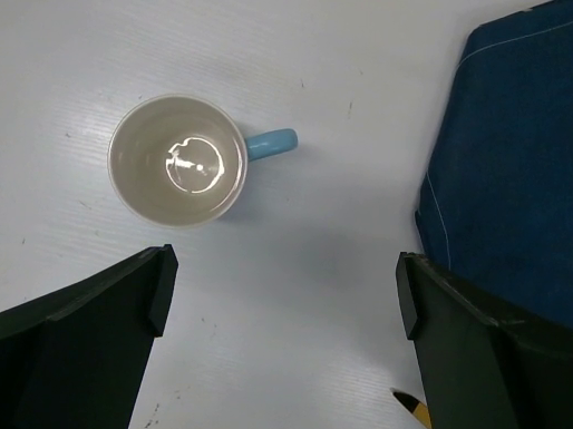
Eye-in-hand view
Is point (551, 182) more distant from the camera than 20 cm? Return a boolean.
true
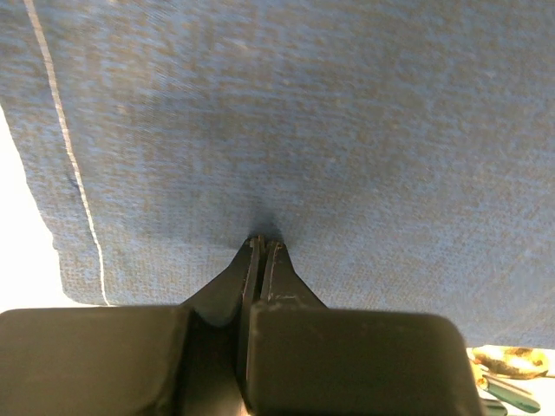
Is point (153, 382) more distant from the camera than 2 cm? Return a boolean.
true
